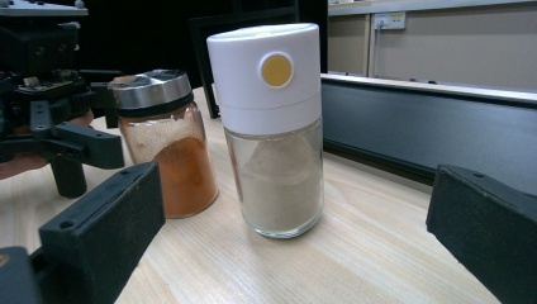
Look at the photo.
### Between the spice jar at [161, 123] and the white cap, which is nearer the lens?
The white cap

